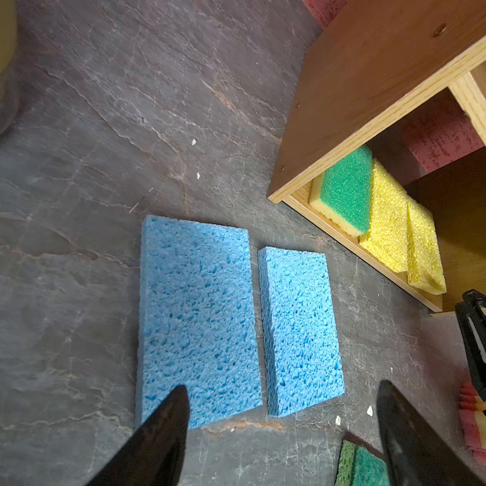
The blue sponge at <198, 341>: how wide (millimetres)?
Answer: 75
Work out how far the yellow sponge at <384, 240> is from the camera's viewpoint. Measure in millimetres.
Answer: 316
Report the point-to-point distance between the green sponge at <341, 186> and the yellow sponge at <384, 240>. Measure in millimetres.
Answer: 84
